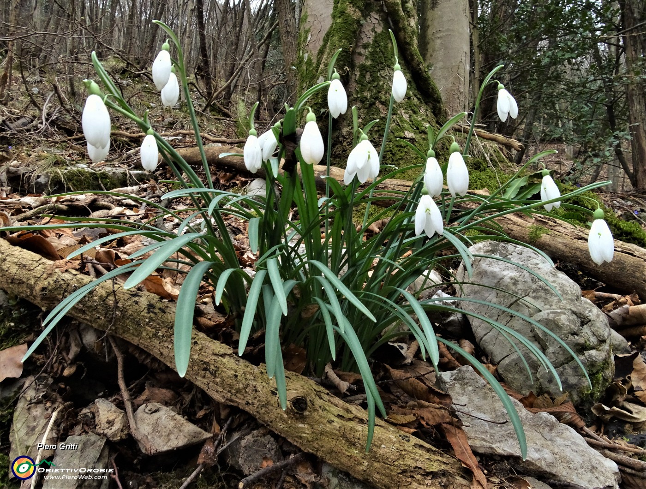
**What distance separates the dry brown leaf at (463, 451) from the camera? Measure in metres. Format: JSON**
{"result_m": 0.265}

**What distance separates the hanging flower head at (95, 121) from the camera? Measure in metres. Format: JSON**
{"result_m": 0.223}

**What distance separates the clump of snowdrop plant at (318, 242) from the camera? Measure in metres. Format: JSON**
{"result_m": 0.296}

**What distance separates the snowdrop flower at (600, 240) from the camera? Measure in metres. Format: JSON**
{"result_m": 0.255}

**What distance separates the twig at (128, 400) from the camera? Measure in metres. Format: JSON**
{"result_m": 0.286}

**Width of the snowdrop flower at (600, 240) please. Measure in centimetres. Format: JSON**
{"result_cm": 1.2}

